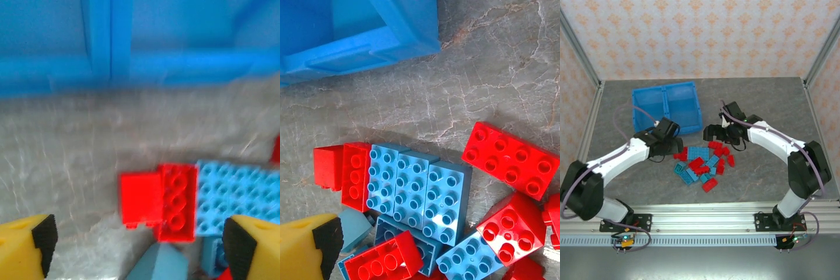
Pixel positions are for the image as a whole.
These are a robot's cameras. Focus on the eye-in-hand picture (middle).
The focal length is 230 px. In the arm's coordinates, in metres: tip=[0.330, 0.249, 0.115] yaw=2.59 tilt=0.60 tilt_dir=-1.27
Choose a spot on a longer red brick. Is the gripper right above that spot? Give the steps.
Longer red brick: pixel (512, 159)
Where the gripper would land: (503, 180)
Offset right in the image ≈ 0.006 m
Offset up in the image ≈ 0.014 m
Image right, in the arm's axes = (cos(yaw), sin(yaw)) = (cos(2.59), sin(2.59)) = (-0.852, 0.524)
Image up, in the arm's axes = (-sin(yaw), cos(yaw)) = (-0.524, -0.852)
Move = offset right × image right + offset up × image up = 0.006 × (-0.852, 0.524) + 0.014 × (-0.524, -0.852) = (-0.012, -0.009) m
New position = tip + move = (0.330, 0.249) + (-0.012, -0.009) = (0.318, 0.240) m
Length of the move = √((-0.012)² + (-0.009)²) = 0.015 m
Lined up (within 0.02 m)? 0.015 < 0.02, so yes
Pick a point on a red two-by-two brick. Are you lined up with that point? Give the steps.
Red two-by-two brick: pixel (512, 228)
Where the gripper would land: (503, 180)
Offset right in the image ≈ 0.011 m
Offset up in the image ≈ -0.026 m
Image right, in the arm's axes = (cos(yaw), sin(yaw)) = (cos(2.59), sin(2.59)) = (-0.852, 0.524)
Image up, in the arm's axes = (-sin(yaw), cos(yaw)) = (-0.524, -0.852)
Move = offset right × image right + offset up × image up = 0.011 × (-0.852, 0.524) + (-0.026) × (-0.524, -0.852) = (0.004, 0.028) m
New position = tip + move = (0.330, 0.249) + (0.004, 0.028) = (0.334, 0.277) m
Length of the move = √(0.004² + 0.028²) = 0.028 m
Lined up (within 0.02 m)? 0.028 ≥ 0.02, so no
